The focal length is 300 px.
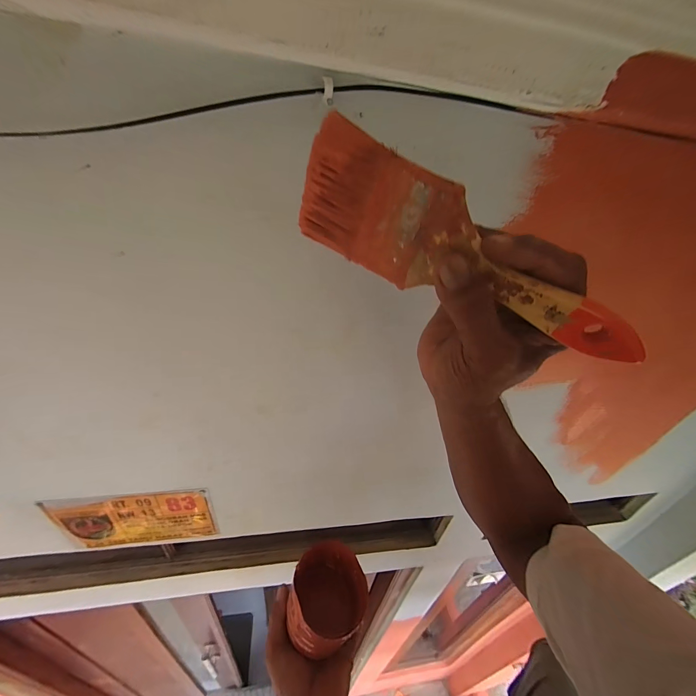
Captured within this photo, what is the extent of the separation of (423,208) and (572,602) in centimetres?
33.3

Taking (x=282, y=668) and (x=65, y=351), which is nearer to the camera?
(x=282, y=668)

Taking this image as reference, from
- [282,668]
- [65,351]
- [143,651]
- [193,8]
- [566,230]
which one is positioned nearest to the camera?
[193,8]

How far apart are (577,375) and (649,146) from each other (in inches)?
15.28

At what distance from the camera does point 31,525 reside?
0.491 m

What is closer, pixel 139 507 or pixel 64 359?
pixel 64 359

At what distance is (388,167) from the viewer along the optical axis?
5.93 inches

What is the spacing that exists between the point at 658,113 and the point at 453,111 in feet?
0.566

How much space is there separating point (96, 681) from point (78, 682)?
0.072 m

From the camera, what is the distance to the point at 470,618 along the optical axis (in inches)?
72.89

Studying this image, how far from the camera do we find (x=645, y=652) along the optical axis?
0.686 feet

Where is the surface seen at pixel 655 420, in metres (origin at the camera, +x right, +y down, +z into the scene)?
(0.865, 0.204, 0.846)

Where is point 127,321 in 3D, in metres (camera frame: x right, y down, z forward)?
(-0.333, -0.040, 0.454)

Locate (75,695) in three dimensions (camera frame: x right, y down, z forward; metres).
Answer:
(-1.162, 1.484, 1.283)

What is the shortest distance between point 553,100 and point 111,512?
77.5cm

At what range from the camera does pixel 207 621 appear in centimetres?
120.5

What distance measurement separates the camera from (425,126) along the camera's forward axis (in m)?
0.286

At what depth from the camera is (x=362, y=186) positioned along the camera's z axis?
0.159 m

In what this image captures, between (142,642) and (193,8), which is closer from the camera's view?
(193,8)

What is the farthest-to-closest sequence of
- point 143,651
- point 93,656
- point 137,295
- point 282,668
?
point 143,651, point 93,656, point 137,295, point 282,668

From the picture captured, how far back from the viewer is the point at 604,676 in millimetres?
219

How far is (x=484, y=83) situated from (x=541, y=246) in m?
0.155

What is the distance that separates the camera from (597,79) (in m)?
0.221
